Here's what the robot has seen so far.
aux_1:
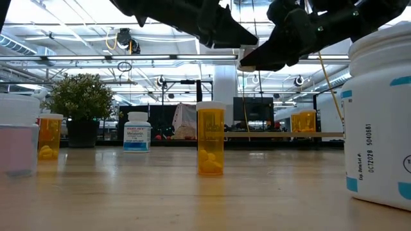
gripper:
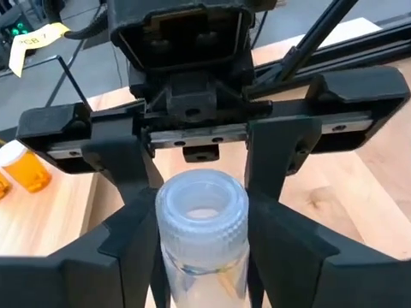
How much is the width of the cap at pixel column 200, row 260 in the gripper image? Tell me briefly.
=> 0.030 meters wide.
